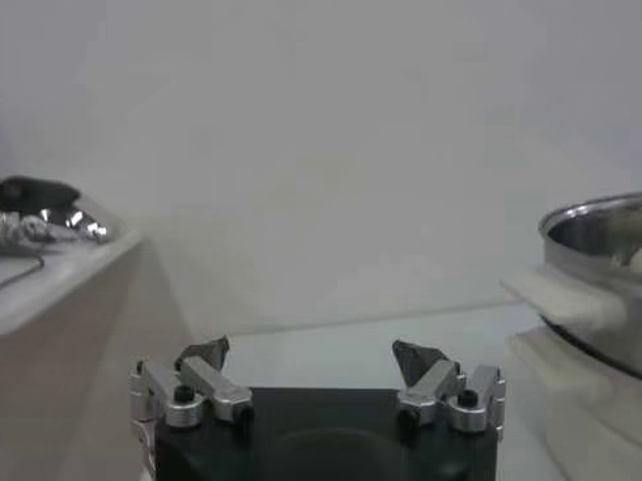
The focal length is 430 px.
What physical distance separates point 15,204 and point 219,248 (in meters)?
0.301

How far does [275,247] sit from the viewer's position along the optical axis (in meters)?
0.694

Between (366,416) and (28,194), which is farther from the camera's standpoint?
(28,194)

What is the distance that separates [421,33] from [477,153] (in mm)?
192

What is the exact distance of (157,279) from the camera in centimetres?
70.8

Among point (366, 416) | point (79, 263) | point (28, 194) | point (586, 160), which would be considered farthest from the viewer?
point (586, 160)

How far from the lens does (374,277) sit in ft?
2.318

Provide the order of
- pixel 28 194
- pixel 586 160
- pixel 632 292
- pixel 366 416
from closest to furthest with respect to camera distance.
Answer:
pixel 366 416
pixel 632 292
pixel 28 194
pixel 586 160

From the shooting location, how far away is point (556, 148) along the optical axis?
656 millimetres

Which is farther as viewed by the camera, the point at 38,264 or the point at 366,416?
the point at 38,264

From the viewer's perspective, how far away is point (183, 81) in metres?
0.629

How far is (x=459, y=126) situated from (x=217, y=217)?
0.394 metres

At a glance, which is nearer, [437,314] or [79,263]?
[79,263]

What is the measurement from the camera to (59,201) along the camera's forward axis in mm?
607

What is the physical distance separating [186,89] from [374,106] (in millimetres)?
281

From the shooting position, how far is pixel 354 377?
1.882 ft

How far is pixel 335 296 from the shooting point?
2.344 ft

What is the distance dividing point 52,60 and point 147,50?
0.147 m

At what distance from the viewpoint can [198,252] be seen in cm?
69.6

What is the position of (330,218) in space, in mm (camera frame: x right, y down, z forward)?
(13, -34, 682)

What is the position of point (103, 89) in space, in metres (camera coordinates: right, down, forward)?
(-0.329, -0.228, 0.631)

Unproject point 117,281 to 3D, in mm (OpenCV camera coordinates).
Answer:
(-347, 70, 709)

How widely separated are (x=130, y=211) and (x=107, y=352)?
265mm
